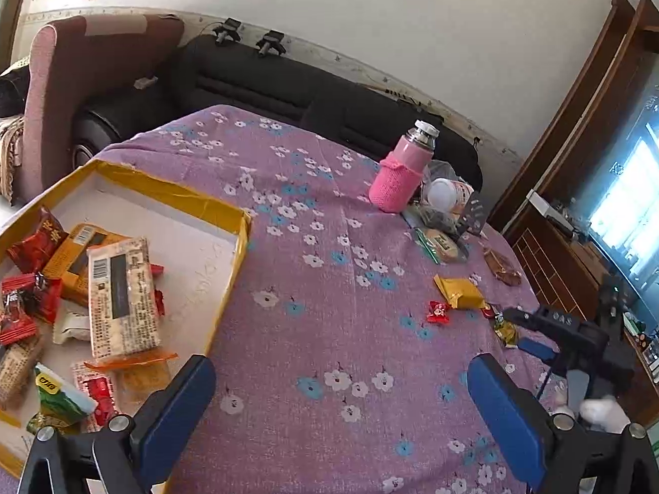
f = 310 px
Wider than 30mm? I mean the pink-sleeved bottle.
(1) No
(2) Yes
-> 2
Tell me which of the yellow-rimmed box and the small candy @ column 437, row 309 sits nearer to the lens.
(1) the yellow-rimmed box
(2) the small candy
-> 1
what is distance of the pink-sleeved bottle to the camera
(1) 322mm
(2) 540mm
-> 2
